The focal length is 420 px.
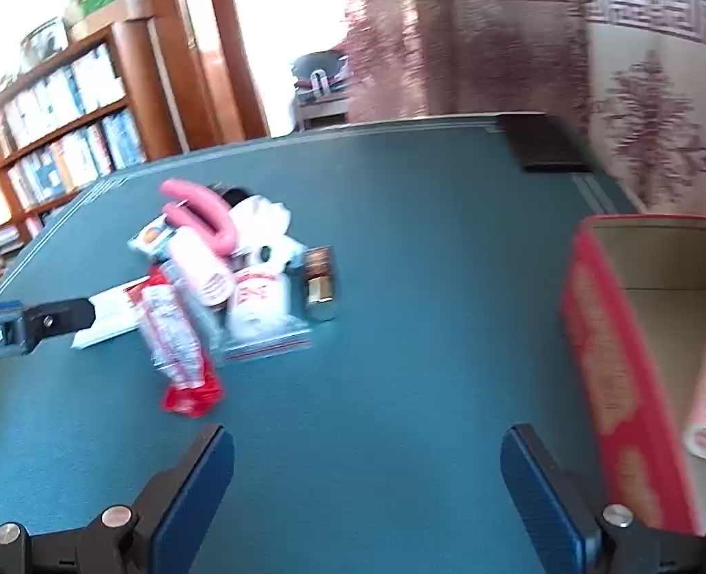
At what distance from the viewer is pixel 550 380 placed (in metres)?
0.20

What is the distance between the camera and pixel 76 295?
0.36 meters

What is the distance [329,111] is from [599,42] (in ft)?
10.32

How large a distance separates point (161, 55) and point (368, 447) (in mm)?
1524

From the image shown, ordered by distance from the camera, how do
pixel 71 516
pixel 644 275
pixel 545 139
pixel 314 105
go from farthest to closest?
pixel 314 105
pixel 545 139
pixel 644 275
pixel 71 516

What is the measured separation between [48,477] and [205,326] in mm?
155

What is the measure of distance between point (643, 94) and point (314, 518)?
0.44 meters

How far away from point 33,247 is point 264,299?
50.9 centimetres

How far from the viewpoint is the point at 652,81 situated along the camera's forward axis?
27.7cm

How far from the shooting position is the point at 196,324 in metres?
0.27

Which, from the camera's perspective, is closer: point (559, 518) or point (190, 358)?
point (559, 518)

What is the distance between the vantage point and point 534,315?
24.2 centimetres

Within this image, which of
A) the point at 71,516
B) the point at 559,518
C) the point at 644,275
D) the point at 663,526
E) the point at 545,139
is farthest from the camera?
the point at 545,139

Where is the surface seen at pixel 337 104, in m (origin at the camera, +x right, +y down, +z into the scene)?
(-0.128, -1.463, 3.137)

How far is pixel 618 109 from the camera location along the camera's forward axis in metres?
0.33

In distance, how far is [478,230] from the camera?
0.32m

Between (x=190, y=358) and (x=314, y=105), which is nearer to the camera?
(x=190, y=358)

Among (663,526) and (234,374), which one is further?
(234,374)

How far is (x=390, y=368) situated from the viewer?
23.1 centimetres

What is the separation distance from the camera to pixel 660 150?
0.28 m

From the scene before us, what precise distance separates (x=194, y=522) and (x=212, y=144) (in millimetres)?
1557

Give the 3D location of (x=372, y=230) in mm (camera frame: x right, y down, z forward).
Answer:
(16, -46, 344)

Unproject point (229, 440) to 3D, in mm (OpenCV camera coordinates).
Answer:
(-34, 42, 106)
